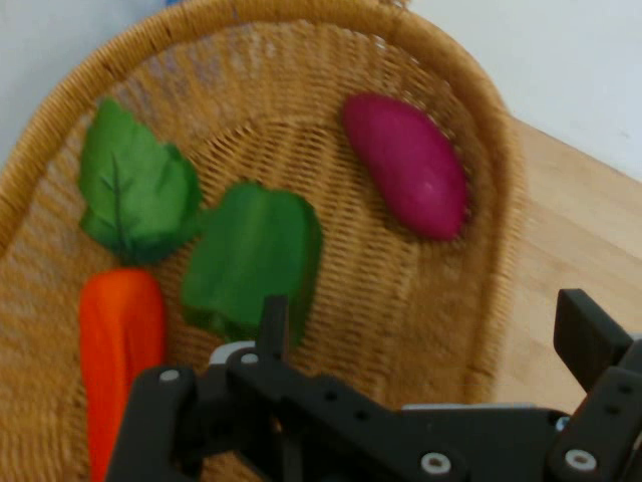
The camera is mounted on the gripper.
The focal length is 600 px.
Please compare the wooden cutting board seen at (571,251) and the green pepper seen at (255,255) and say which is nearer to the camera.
the green pepper
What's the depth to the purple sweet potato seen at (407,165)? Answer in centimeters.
31.9cm
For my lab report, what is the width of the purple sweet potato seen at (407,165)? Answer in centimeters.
4.7cm
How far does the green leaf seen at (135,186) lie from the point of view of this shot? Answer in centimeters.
34.5cm
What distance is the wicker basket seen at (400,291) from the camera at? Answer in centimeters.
34.2cm
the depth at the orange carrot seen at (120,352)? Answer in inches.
12.0in
